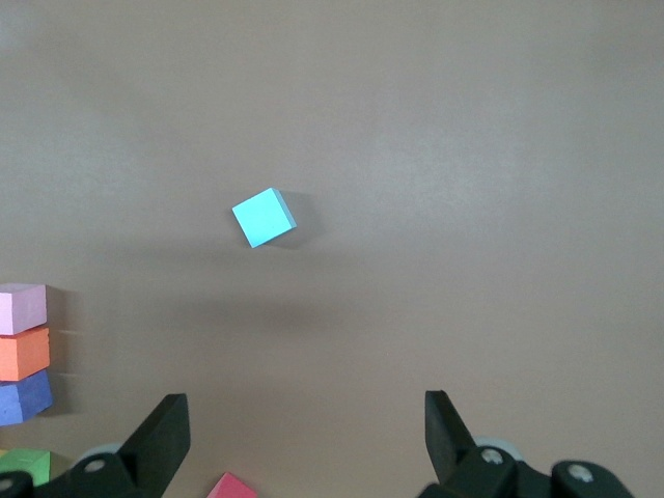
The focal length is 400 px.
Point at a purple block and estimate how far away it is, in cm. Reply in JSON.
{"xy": [22, 300], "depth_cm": 56.9}
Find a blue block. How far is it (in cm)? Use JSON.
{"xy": [264, 217], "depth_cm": 51.9}
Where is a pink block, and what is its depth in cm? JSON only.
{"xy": [229, 481], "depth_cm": 61.2}
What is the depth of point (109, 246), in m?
0.598
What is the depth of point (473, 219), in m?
0.568
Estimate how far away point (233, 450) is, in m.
0.620
